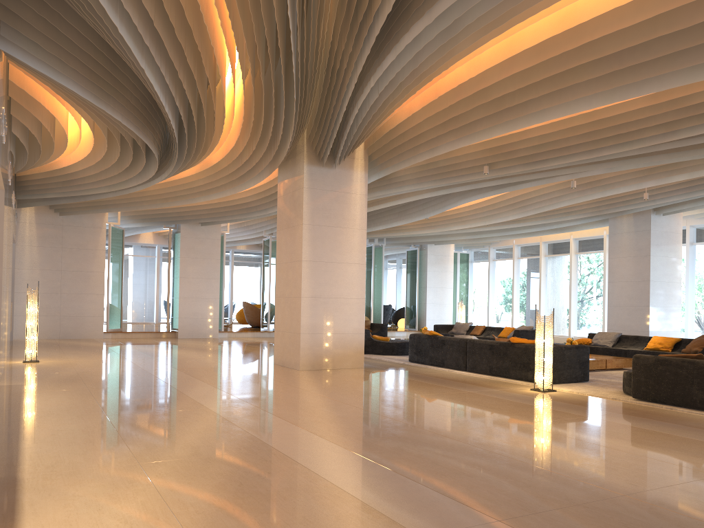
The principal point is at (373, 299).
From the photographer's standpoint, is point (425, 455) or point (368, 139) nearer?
point (425, 455)

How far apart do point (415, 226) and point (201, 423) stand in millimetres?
14661

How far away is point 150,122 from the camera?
29.4ft

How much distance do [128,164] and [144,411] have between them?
6.83 metres

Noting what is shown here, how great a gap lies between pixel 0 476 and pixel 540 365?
6.49 metres

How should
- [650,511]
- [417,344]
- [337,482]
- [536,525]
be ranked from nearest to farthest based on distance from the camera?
[536,525]
[650,511]
[337,482]
[417,344]

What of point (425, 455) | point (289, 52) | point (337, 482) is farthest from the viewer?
point (289, 52)

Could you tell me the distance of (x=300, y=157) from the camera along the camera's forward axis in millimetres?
10551

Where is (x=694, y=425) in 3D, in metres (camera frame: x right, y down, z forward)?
(3.21, 1.26, 6.10)

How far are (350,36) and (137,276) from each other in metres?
21.6

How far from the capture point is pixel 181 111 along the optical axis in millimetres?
8037

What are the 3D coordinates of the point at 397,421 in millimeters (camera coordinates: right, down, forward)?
(234, 1200, 5966)

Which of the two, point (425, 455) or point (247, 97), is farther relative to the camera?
point (247, 97)

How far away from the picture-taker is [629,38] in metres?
6.05

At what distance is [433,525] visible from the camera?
315cm

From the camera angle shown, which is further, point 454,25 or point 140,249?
point 140,249

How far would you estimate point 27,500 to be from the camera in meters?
3.41

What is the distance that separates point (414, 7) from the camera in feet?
17.2

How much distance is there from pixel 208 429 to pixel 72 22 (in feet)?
14.2

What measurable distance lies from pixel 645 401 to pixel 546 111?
3.83 meters

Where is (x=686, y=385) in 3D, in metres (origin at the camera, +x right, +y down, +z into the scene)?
(3.61, 0.99, 7.02)

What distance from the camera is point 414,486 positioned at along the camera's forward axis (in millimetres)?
3835

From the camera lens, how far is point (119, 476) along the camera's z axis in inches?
154
